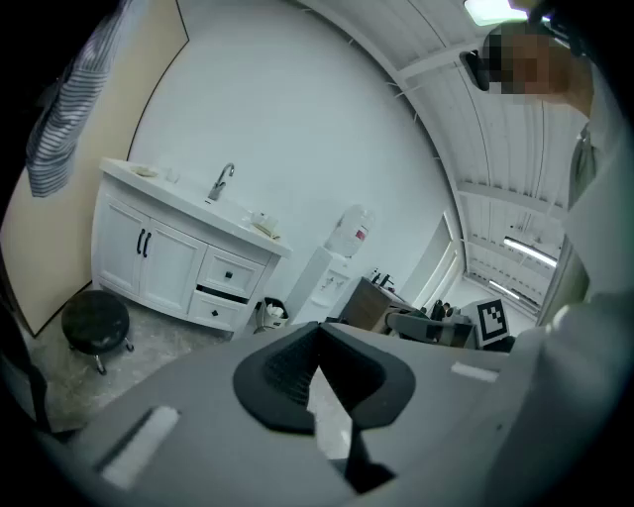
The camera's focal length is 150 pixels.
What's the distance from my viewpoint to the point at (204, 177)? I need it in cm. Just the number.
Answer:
77.7
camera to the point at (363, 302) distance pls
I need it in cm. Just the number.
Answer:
159.3
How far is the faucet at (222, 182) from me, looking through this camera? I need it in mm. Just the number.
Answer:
761
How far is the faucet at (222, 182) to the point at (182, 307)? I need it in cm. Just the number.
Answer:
73.4
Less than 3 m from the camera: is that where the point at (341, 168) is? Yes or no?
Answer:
Yes.
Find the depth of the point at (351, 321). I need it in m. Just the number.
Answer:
1.637
